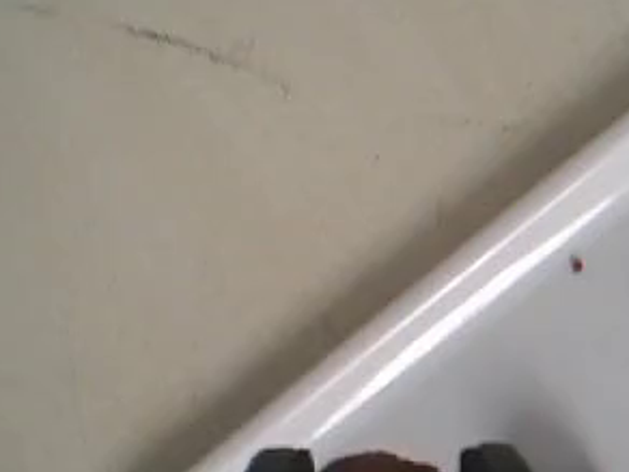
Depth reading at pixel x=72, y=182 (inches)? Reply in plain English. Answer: 13.7 inches from the camera.
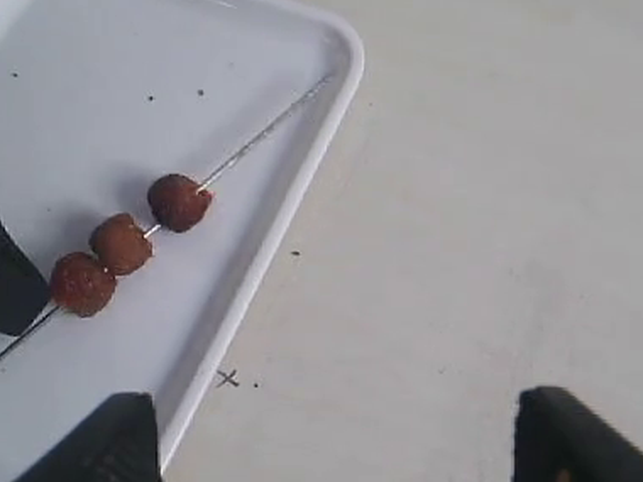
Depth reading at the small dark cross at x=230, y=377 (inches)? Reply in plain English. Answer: 13.3 inches from the camera.
